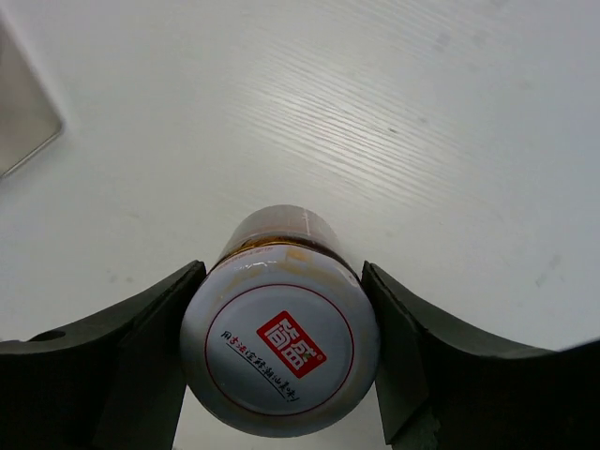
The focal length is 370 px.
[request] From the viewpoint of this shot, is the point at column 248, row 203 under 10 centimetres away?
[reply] no
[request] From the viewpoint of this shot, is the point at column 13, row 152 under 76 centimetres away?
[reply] yes
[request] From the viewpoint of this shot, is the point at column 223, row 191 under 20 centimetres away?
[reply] no
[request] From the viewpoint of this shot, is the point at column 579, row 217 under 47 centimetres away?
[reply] yes
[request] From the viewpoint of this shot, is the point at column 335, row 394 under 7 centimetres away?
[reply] no
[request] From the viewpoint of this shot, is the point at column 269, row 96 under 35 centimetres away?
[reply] yes
